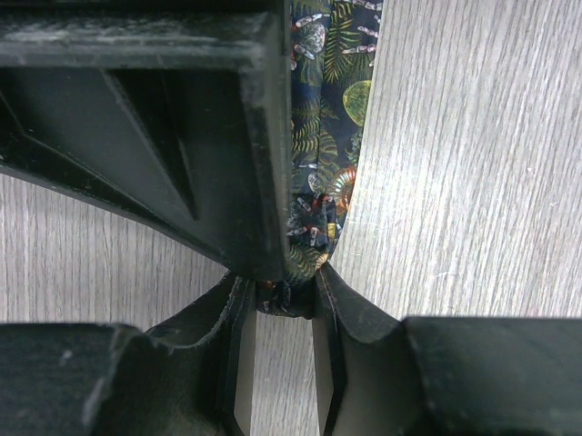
depth at the spot at column 547, row 137 - 14.6 cm
true distance the spot at column 104, row 221 to the spot at column 336, row 44 - 12.0 cm
the spot at column 13, row 237 z distance from camera - 15.4 cm
the spot at column 104, row 221 z distance from camera - 15.3 cm
the spot at column 336, row 44/the spot at column 38, row 254 farther from lens - the spot at column 38, row 254
